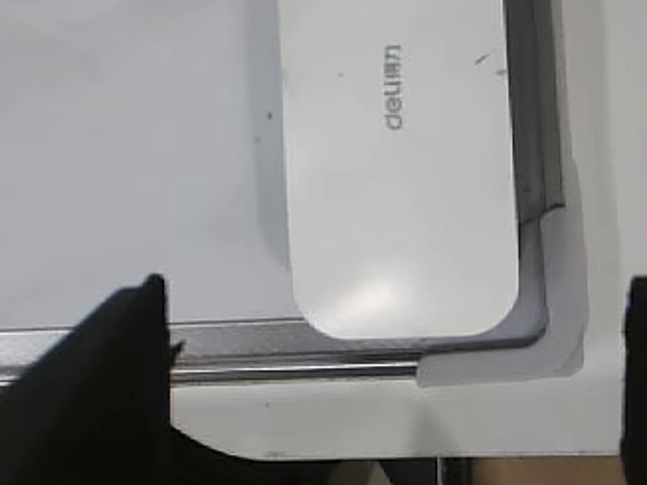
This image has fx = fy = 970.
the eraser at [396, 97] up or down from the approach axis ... down
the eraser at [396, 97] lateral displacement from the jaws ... 0.4 cm right
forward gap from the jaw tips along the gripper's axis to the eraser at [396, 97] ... 14.7 cm
